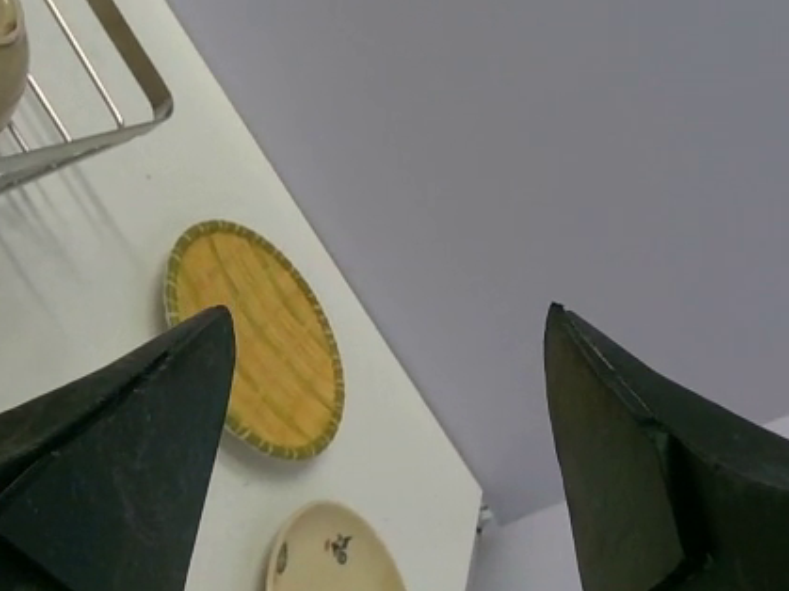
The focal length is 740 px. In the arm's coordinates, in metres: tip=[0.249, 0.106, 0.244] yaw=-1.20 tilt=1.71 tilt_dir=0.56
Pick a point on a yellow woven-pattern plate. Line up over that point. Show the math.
Yellow woven-pattern plate: pixel (287, 396)
Where the gripper would land: left of the image
Gap right in the image ≈ 0.194 m
Gap up in the image ≈ 0.243 m
Image right, in the arm's axes = (cos(yaw), sin(yaw)) = (cos(-1.20), sin(-1.20)) = (0.362, -0.932)
Image up, in the arm's axes = (-sin(yaw), cos(yaw)) = (0.932, 0.362)
Move = gap right · image right + gap up · image up = 0.194 · (0.362, -0.932) + 0.243 · (0.932, 0.362) = (0.297, -0.093) m
New position = tip + move = (0.249, 0.106) + (0.297, -0.093) = (0.546, 0.013) m
Length of the move = √(0.297² + (-0.093)²) = 0.311 m
Already lined up (within 0.02 m)? 0.311 ≥ 0.02, so no
